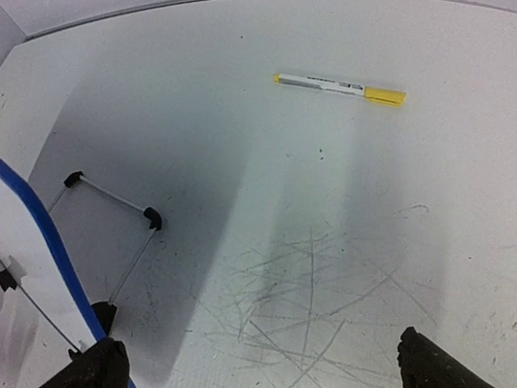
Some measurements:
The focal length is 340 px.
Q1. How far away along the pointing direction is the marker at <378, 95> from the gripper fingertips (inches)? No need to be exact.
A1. 10 in

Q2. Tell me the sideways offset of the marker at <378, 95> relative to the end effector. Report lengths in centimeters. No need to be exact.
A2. 12 cm right

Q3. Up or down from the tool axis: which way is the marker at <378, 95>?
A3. up

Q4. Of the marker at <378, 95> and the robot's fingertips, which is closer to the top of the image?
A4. the marker at <378, 95>

